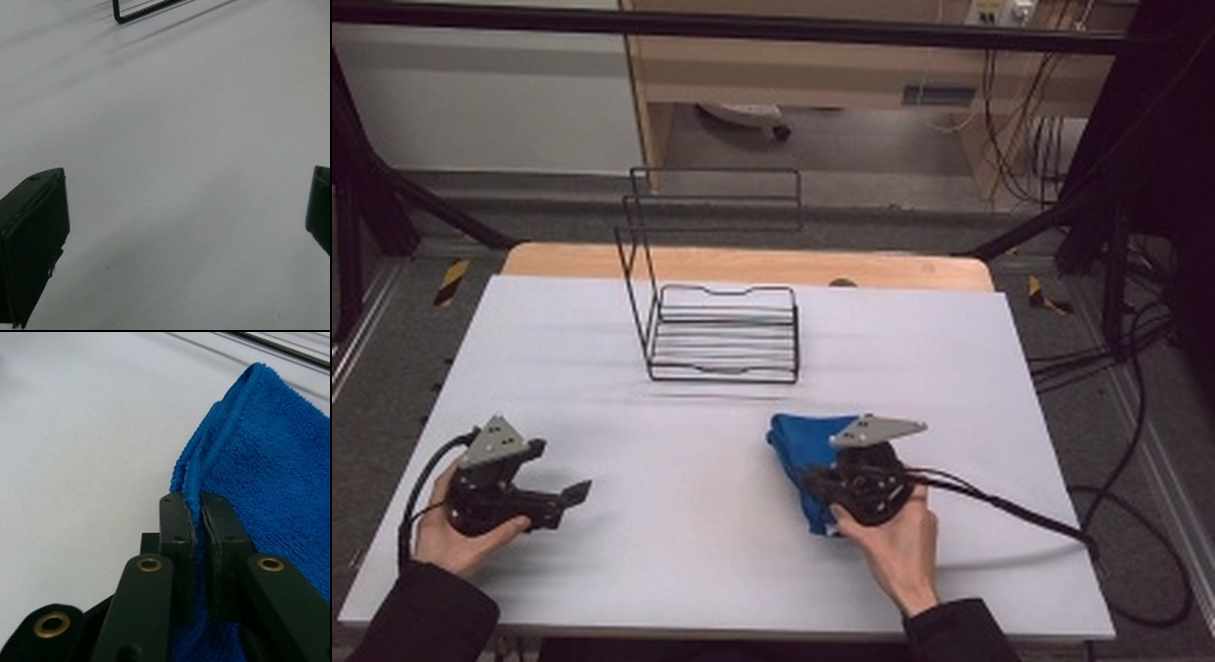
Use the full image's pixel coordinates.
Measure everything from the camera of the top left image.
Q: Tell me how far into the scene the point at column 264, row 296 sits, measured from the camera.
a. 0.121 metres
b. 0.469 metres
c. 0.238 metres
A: a
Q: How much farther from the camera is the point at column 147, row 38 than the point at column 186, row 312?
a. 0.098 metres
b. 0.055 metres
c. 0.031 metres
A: a
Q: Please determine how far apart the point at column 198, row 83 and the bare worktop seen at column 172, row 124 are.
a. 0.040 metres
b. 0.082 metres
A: a
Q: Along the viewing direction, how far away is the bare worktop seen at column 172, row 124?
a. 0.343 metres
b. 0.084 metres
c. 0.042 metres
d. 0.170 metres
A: d
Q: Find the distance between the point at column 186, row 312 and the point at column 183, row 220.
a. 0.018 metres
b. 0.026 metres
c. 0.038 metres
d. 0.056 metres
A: c
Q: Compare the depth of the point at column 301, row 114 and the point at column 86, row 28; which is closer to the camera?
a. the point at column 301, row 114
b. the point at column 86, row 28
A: a
